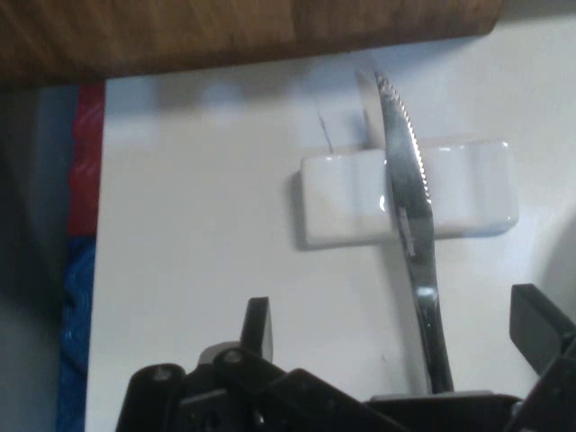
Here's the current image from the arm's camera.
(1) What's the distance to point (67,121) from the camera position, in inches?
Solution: 22.6 in
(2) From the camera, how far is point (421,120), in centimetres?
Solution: 29.6 cm
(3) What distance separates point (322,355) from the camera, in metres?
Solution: 0.265 m
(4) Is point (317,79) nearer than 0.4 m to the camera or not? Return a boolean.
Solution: true
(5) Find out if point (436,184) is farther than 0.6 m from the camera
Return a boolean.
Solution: false
